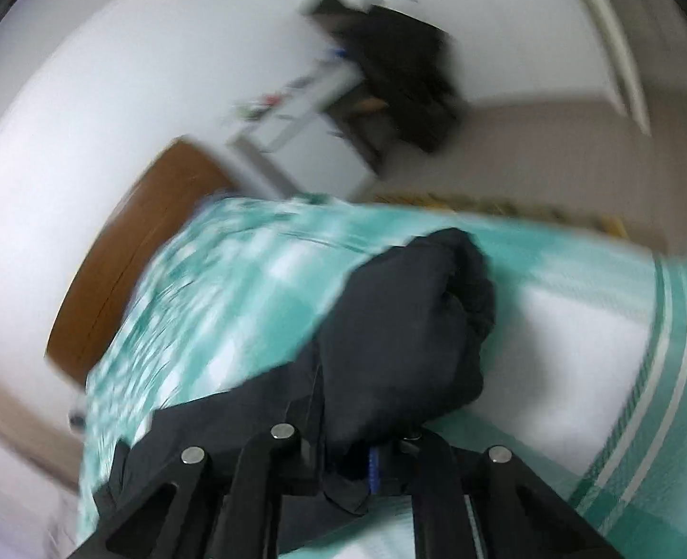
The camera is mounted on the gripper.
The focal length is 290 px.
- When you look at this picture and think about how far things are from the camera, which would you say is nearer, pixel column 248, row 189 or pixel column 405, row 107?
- pixel column 405, row 107
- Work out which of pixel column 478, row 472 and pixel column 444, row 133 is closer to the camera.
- pixel column 478, row 472
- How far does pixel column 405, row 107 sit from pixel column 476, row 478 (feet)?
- 5.8 feet
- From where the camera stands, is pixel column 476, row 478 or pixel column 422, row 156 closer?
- pixel column 476, row 478
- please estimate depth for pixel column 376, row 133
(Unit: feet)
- 6.8 feet
